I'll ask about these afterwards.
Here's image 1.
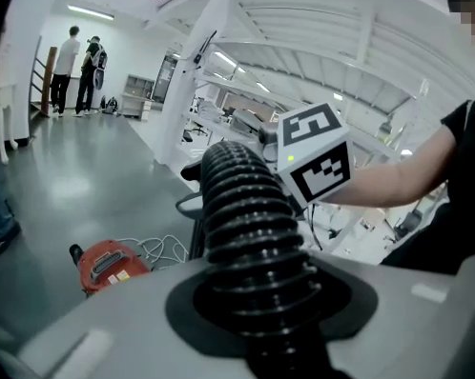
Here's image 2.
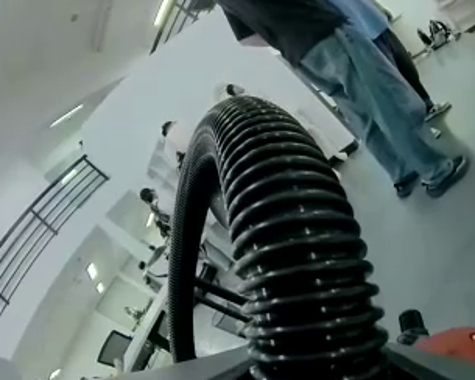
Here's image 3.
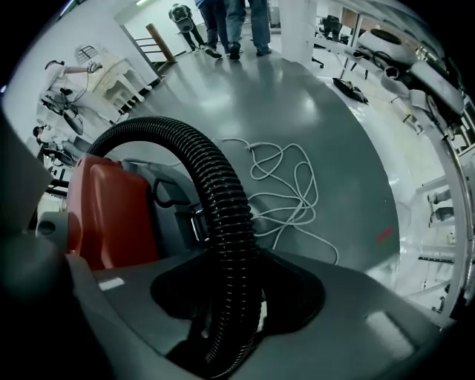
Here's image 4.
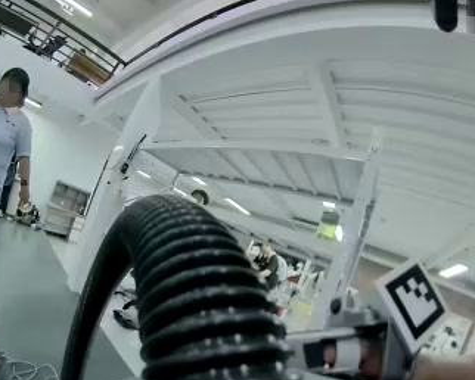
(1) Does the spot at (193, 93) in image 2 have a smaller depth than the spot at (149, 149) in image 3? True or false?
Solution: False
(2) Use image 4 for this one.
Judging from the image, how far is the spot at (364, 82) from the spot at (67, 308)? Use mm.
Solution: 3185 mm
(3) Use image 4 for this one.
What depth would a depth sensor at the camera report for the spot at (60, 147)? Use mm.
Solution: 4327 mm
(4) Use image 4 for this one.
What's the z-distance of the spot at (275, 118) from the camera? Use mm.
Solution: 2842 mm
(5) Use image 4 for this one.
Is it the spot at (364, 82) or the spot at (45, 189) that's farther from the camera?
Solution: The spot at (45, 189)
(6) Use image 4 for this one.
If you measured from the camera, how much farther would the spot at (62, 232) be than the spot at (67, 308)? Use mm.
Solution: 3027 mm
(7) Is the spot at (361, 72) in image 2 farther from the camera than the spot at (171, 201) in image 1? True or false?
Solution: False
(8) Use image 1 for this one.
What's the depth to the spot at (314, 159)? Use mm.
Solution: 99 mm
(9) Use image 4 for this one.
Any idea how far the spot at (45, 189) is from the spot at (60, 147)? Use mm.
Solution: 991 mm
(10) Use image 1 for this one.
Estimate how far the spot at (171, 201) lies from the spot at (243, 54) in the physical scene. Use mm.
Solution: 1753 mm
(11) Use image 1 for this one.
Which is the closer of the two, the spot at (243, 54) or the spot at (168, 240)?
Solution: The spot at (168, 240)
